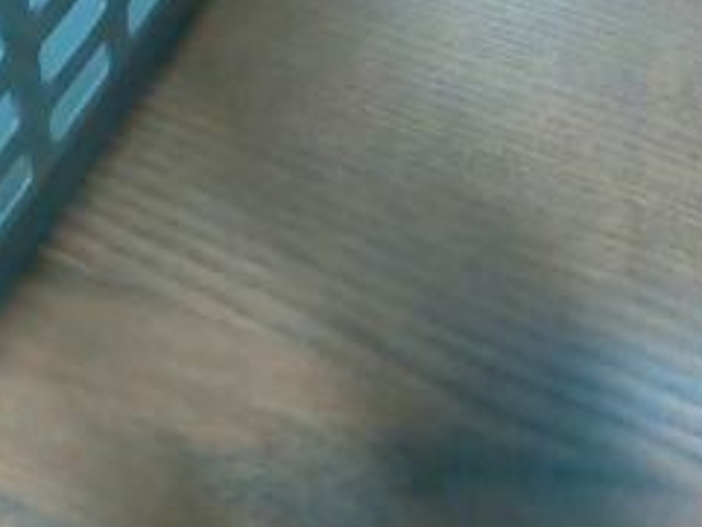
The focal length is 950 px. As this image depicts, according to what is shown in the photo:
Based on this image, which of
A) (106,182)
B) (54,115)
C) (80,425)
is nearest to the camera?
(54,115)

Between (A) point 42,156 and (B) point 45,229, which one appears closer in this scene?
(A) point 42,156

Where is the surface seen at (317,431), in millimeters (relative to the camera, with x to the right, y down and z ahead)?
(-9, 42, 235)

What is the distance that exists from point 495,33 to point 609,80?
1.46 inches

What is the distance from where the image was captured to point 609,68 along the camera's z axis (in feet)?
0.979

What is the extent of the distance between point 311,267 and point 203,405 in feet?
0.158

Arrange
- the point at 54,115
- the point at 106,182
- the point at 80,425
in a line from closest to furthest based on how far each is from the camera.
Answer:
1. the point at 54,115
2. the point at 80,425
3. the point at 106,182

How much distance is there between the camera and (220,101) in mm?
279

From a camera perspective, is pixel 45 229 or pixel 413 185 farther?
pixel 413 185

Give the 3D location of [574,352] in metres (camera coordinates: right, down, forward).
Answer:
(0.058, 0.024, 0.252)

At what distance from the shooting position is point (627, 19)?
309 mm

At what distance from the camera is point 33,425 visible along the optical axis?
0.746 ft

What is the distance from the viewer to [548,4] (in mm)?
308

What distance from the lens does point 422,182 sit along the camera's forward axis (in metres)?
0.272

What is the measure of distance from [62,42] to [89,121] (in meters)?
0.039

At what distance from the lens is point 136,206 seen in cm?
26.0

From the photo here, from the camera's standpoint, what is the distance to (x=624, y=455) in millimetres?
240

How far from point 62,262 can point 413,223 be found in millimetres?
96

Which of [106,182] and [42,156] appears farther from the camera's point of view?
[106,182]

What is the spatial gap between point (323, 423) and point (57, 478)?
6.7 cm

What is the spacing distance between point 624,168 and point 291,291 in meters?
0.104

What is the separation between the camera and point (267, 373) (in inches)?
9.47

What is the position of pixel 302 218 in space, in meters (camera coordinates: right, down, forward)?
(-0.014, -0.012, 0.263)
